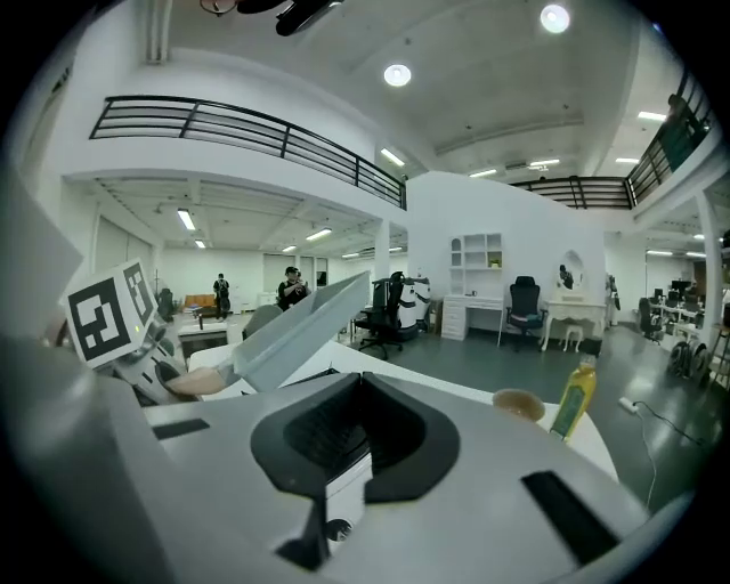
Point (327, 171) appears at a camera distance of 2.86 meters.
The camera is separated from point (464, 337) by 2.73 meters.
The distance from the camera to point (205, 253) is 4.61 meters.
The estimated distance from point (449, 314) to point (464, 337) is 0.51 meters.
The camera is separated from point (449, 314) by 2.77 meters.
